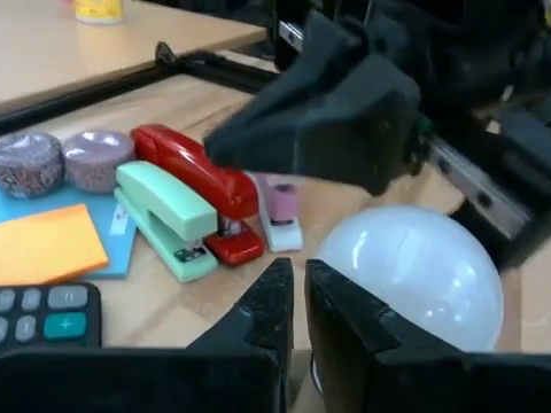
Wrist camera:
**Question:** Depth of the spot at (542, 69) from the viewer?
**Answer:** About 0.173 m.

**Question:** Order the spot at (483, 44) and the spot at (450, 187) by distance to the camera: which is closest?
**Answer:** The spot at (483, 44) is closer to the camera.

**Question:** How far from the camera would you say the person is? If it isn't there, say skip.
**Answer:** skip

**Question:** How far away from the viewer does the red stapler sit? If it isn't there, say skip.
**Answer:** I'd estimate 0.286 m.

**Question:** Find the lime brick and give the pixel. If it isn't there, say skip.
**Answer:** skip

